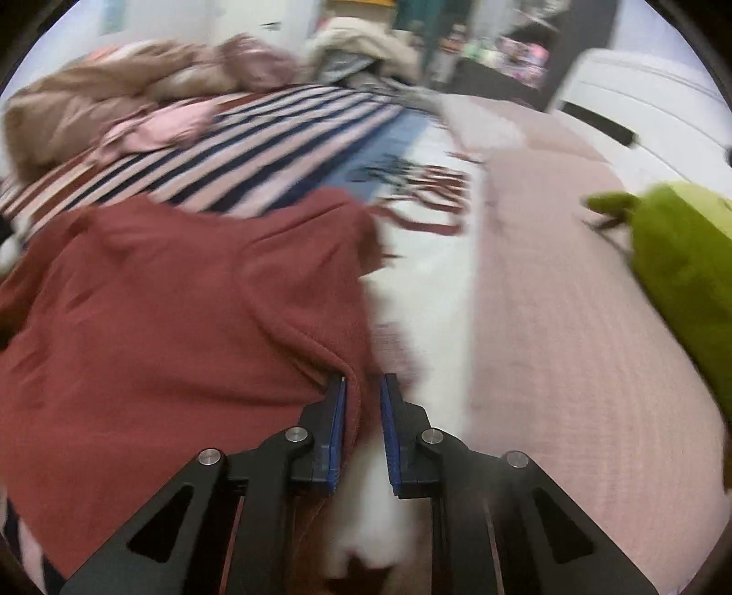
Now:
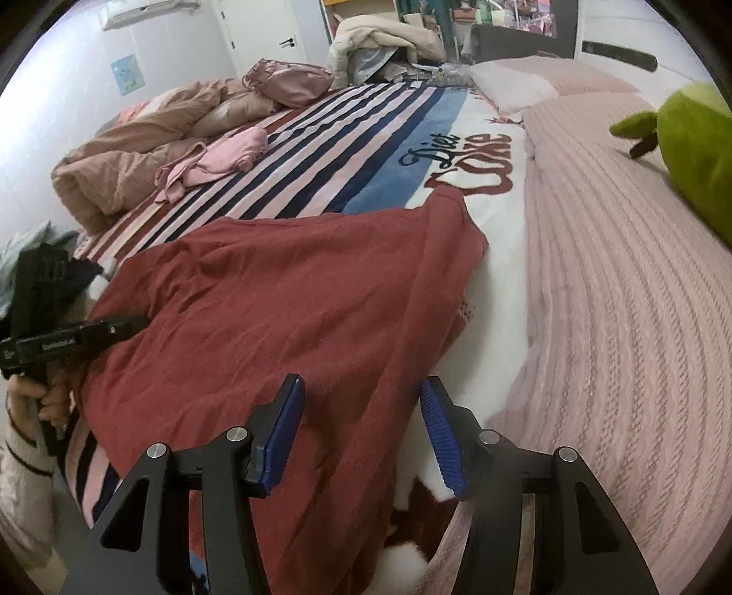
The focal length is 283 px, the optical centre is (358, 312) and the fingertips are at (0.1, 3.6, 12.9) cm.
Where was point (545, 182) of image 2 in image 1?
[504, 235]
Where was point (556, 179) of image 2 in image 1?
[516, 235]
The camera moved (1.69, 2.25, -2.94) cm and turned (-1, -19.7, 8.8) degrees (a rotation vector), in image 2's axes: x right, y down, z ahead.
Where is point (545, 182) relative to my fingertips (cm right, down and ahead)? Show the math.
Match in image 1: (504, 235)
Lens distortion: too large to triangulate
Depth by eye ≈ 20.1 cm
Right of the camera ≈ 17.5 cm
Down from the camera ≈ -12.2 cm
From the fingertips = (right, down, depth) − fingertips = (17.5, -12.2, 20.1) − (0.1, 3.6, 12.9) = (17.4, -15.8, 7.2) cm
Between the fingers? no
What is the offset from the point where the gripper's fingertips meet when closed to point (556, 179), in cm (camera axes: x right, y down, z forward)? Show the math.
Match in image 1: (516, 235)
Lens distortion: too large to triangulate
Depth by eye ≈ 18.4 cm
Right of the camera ≈ 17.6 cm
Down from the camera ≈ -11.8 cm
From the fingertips = (right, down, depth) − fingertips = (17.6, -11.8, 18.4) − (0.1, 3.6, 12.9) = (17.5, -15.4, 5.5) cm
Between the fingers? no
